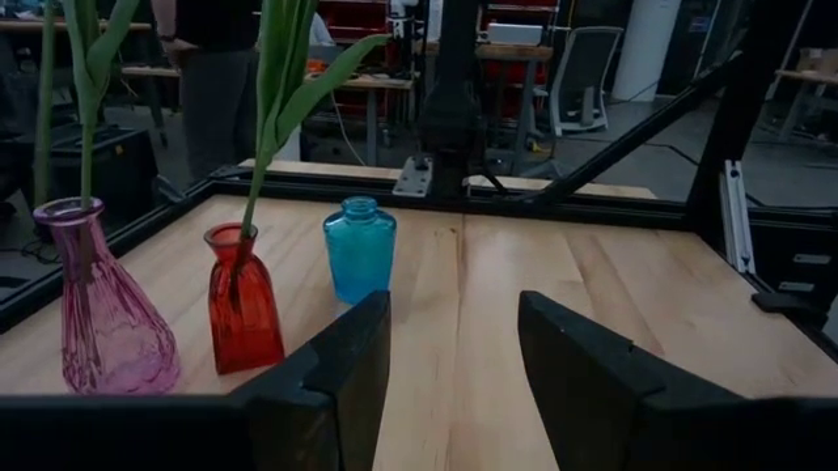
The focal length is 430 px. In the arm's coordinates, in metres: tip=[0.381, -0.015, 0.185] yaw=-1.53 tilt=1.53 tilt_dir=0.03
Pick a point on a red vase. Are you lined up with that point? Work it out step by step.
Red vase: pixel (242, 301)
Going straight down, the gripper lands: below the picture
Error right in the picture: about -0.137 m
Error up in the picture: about 0.181 m
Picture right, in the arm's axes = (cos(yaw), sin(yaw)) = (cos(-1.53), sin(-1.53)) = (0.041, -0.999)
Picture up, in the arm's axes = (-sin(yaw), cos(yaw)) = (0.999, 0.041)
Move = error right * picture right + error up * picture up = -0.137 * (0.041, -0.999) + 0.181 * (0.999, 0.041) = (0.175, 0.144) m
Goal = tip + move = (0.381, -0.015) + (0.175, 0.144) = (0.556, 0.129) m
Distance to move = sqrt(0.175^2 + 0.144^2) = 0.227 m
Lined up (within 0.02 m)? 0.227 >= 0.02, so no
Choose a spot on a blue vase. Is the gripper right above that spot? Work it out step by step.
Blue vase: pixel (359, 249)
Going straight down, the gripper lands: below the picture
Error right in the picture: about -0.061 m
Error up in the picture: about 0.264 m
Picture right, in the arm's axes = (cos(yaw), sin(yaw)) = (cos(-1.53), sin(-1.53)) = (0.041, -0.999)
Picture up, in the arm's axes = (-sin(yaw), cos(yaw)) = (0.999, 0.041)
Move = error right * picture right + error up * picture up = -0.061 * (0.041, -0.999) + 0.264 * (0.999, 0.041) = (0.261, 0.072) m
Goal = tip + move = (0.381, -0.015) + (0.261, 0.072) = (0.642, 0.057) m
Distance to move = sqrt(0.261^2 + 0.072^2) = 0.271 m
Lined up (within 0.02 m)? 0.271 >= 0.02, so no
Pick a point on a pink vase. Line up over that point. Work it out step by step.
Pink vase: pixel (106, 308)
Going straight down, the gripper lands: below the picture
Error right in the picture: about -0.213 m
Error up in the picture: about 0.146 m
Picture right, in the arm's axes = (cos(yaw), sin(yaw)) = (cos(-1.53), sin(-1.53)) = (0.041, -0.999)
Picture up, in the arm's axes = (-sin(yaw), cos(yaw)) = (0.999, 0.041)
Move = error right * picture right + error up * picture up = -0.213 * (0.041, -0.999) + 0.146 * (0.999, 0.041) = (0.137, 0.219) m
Goal = tip + move = (0.381, -0.015) + (0.137, 0.219) = (0.518, 0.204) m
Distance to move = sqrt(0.137^2 + 0.219^2) = 0.258 m
Already lined up (within 0.02 m)? 0.258 >= 0.02, so no
